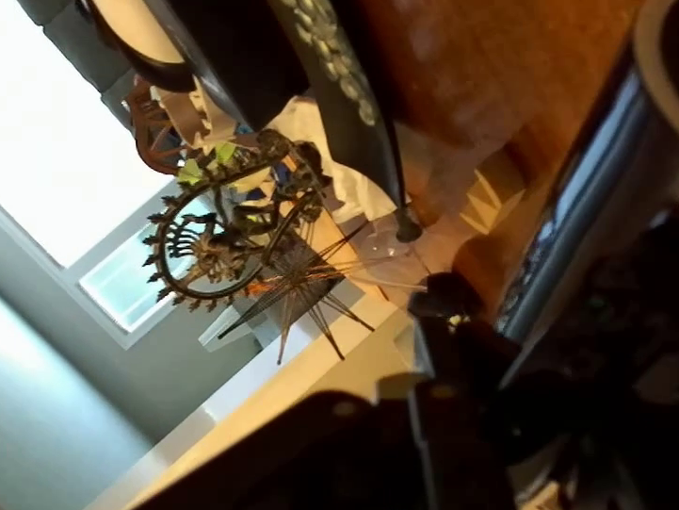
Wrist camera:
- So how far away from us is the mug at 647,229 in this picture in centimeters? Number only.
= 11.3
- So how far away from us is the spot at 91,135 in this picture in centimeters? Number only.
= 461.6
- So how far away from us is the spot at 26,279 in this picture in centimeters? Number only.
= 440.2
